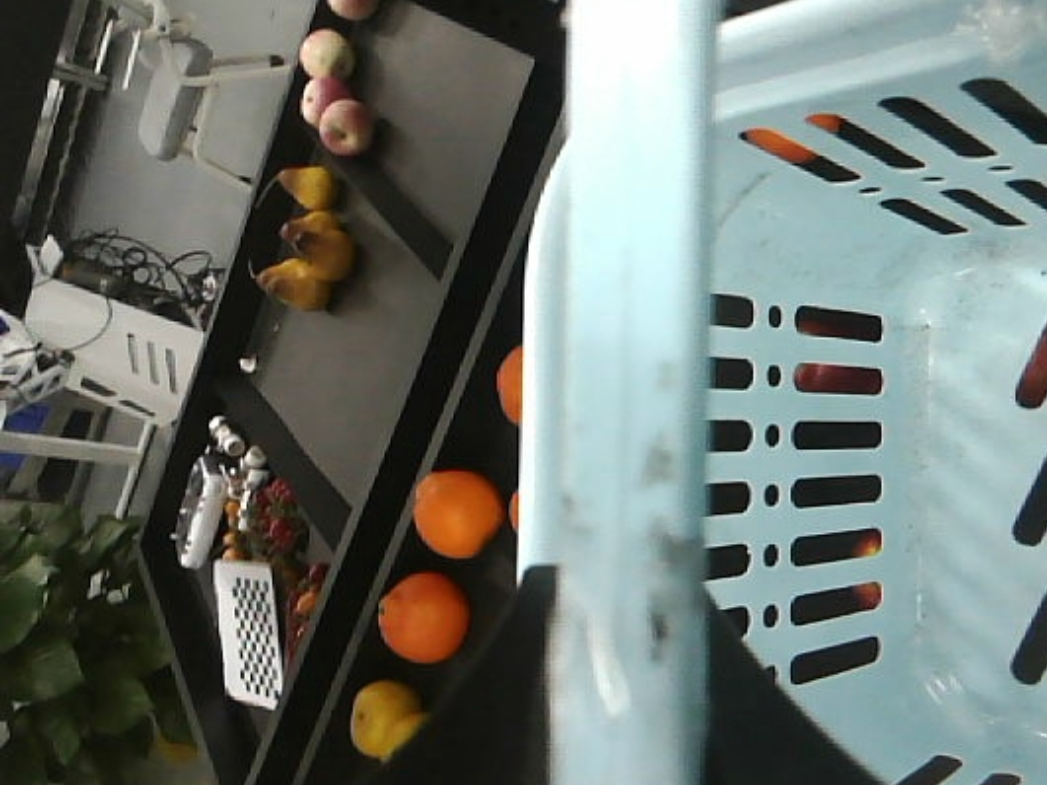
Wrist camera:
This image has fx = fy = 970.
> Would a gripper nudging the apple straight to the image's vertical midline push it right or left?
Right.
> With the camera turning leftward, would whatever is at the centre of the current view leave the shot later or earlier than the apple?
Earlier.
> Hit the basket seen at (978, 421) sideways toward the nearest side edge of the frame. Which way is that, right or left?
Right.
